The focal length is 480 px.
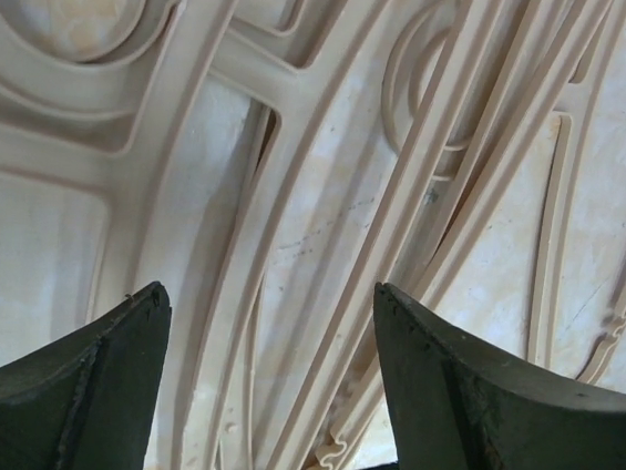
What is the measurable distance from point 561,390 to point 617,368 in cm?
36.9

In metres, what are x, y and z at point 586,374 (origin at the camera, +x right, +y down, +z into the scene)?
(0.194, 0.099, 0.357)

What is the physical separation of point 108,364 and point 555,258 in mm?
270

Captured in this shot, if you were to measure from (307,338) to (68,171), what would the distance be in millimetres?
129

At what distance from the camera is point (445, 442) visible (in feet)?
0.299

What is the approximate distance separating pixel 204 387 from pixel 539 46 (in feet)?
0.716

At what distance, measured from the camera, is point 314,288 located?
0.219 m

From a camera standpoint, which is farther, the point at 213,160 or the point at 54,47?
the point at 213,160

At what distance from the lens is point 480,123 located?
0.229 meters

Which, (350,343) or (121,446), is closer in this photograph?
(121,446)

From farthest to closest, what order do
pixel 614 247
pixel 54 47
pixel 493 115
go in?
pixel 614 247 > pixel 493 115 > pixel 54 47

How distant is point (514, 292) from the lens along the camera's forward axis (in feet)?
0.946

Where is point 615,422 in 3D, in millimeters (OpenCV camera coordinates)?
(29, 18, 48)

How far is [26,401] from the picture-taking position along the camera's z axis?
6.0 centimetres

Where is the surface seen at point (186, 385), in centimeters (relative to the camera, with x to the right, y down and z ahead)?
(-5.5, 6.5, 20.4)

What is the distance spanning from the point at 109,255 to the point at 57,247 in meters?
0.018

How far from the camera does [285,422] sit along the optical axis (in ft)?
0.784

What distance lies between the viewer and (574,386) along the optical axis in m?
0.081

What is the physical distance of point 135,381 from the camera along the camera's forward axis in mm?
108

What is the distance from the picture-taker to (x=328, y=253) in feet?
0.707

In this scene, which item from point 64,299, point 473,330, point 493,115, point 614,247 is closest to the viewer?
point 64,299

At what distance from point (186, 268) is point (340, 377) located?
0.102 meters

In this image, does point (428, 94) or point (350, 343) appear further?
point (350, 343)
